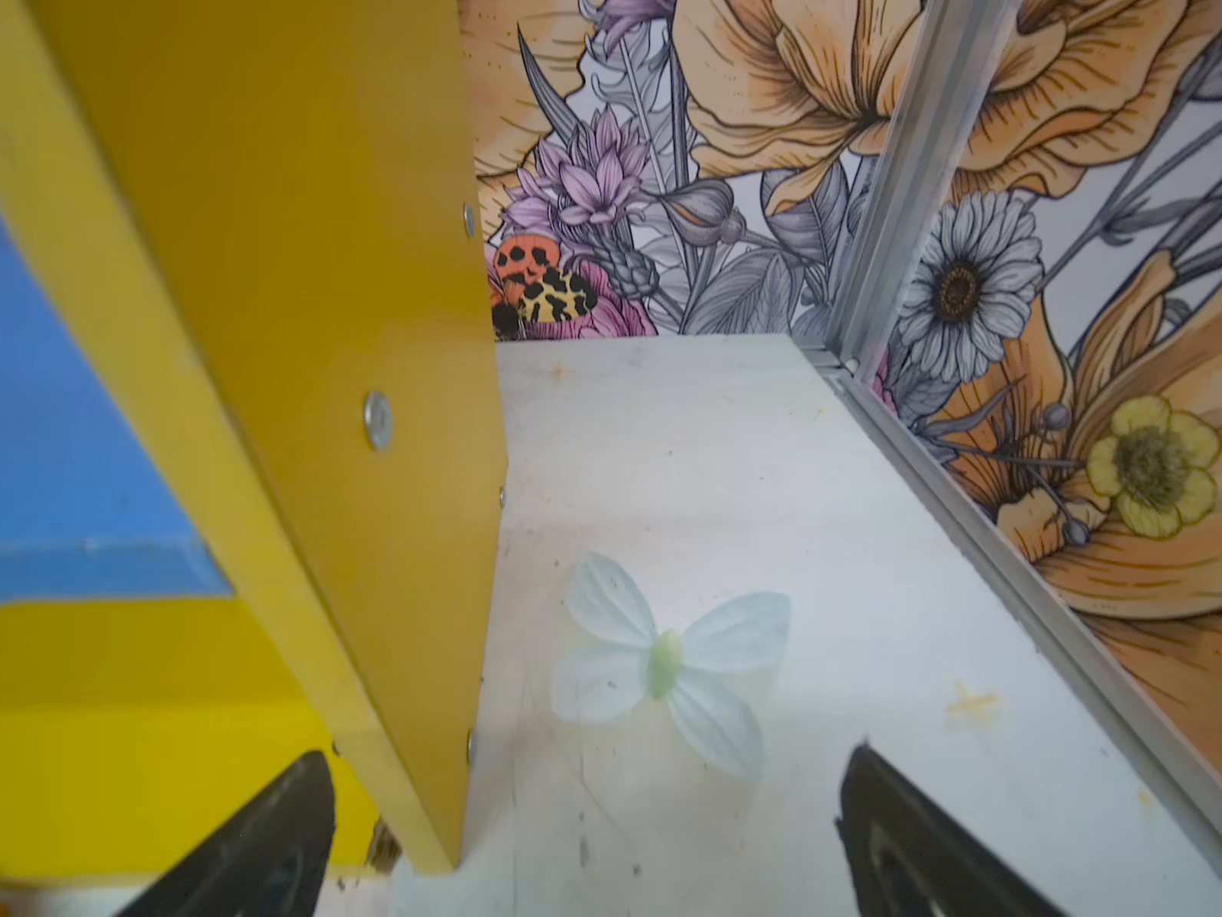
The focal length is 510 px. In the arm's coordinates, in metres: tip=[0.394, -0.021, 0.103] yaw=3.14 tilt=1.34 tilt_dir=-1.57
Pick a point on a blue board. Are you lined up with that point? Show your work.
Blue board: pixel (22, 501)
Spot straight below the gripper: below the picture
Offset right in the picture ≈ -0.087 m
Offset up in the picture ≈ 0.021 m
Picture right, in the arm's axes = (cos(yaw), sin(yaw)) = (cos(3.14), sin(3.14)) = (-1.000, 0.002)
Picture up, in the arm's axes = (-sin(yaw), cos(yaw)) = (-0.002, -1.000)
Move = offset right × picture right + offset up × picture up = -0.087 × (-1.000, 0.002) + 0.021 × (-0.002, -1.000) = (0.087, -0.021) m
Goal = tip + move = (0.394, -0.021) + (0.087, -0.021) = (0.481, -0.042) m
Length of the move = √(0.087² + (-0.021)²) = 0.089 m
Lined up (within 0.02 m)? 0.089 ≥ 0.02, so no
